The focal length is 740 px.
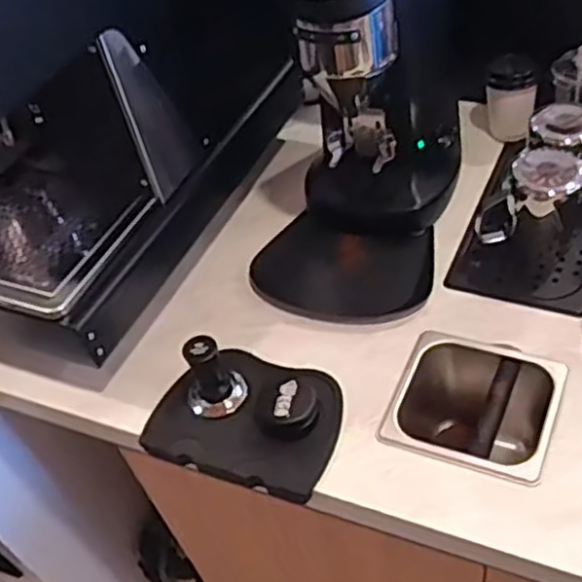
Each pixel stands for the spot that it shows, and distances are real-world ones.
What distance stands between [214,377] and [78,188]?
0.349m

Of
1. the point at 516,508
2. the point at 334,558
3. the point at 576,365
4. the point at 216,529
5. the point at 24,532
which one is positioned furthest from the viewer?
the point at 24,532

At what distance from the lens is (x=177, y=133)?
908mm

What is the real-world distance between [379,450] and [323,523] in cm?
10.6

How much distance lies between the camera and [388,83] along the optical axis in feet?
2.852

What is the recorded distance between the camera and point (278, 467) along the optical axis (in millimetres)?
737

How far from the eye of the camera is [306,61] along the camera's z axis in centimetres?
79.0

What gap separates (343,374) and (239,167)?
35.6 centimetres

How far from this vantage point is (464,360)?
831 mm

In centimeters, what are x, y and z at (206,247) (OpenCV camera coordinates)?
(-10.9, -5.6, 99.2)

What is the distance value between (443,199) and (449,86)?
0.146 m

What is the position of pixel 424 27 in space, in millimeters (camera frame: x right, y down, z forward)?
(156, -305, 864)

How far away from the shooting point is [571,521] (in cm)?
65.7

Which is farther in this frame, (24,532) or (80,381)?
(24,532)

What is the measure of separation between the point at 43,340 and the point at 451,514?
54.3 centimetres

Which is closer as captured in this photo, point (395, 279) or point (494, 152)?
point (395, 279)

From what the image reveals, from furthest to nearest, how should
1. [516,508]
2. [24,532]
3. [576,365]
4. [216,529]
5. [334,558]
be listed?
[24,532]
[216,529]
[334,558]
[576,365]
[516,508]

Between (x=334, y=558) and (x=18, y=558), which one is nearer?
(x=334, y=558)

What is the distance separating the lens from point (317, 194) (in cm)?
98.0

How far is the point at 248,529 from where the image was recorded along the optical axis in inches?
35.46

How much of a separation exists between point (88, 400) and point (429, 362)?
391 mm

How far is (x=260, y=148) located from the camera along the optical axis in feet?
3.455

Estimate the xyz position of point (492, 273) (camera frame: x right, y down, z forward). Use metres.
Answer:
(0.251, -0.021, 0.897)
